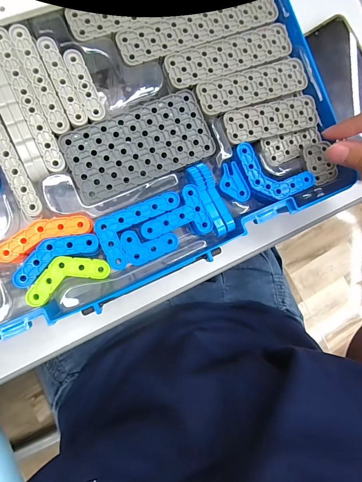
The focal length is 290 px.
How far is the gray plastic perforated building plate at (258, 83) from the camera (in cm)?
21.9
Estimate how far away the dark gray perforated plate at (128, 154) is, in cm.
20.4
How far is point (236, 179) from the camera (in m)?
0.214
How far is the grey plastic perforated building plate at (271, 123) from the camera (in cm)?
22.4
